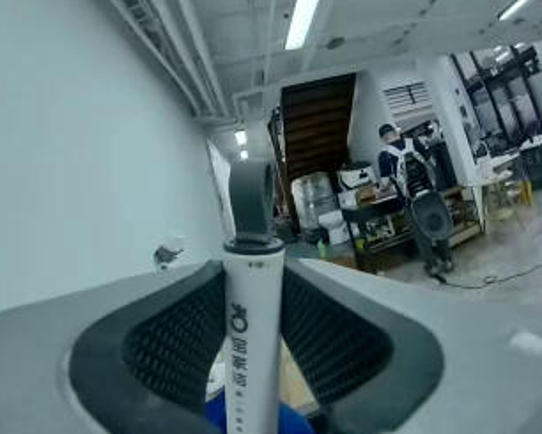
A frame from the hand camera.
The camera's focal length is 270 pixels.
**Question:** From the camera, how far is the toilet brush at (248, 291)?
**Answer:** Approximately 0.12 metres.

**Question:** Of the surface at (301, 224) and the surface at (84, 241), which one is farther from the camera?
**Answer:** The surface at (301, 224).

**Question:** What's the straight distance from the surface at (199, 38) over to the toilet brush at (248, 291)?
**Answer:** Approximately 2.14 metres.

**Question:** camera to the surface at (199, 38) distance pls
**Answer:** Approximately 1.68 metres.

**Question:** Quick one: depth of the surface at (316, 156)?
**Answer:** Approximately 4.38 metres.

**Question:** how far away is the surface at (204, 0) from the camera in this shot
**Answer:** Approximately 1.67 metres.

